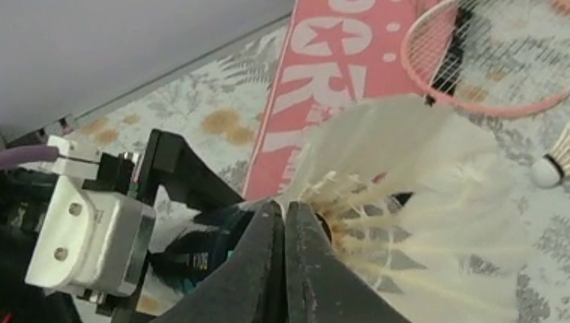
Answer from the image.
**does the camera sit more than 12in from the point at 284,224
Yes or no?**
no

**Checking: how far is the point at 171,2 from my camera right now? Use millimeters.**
approximately 893mm

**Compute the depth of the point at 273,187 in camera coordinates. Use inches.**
approximately 25.3in

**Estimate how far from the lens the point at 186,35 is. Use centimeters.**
approximately 93.5cm

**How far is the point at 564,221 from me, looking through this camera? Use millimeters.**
approximately 570mm

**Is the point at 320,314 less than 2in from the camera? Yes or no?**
no

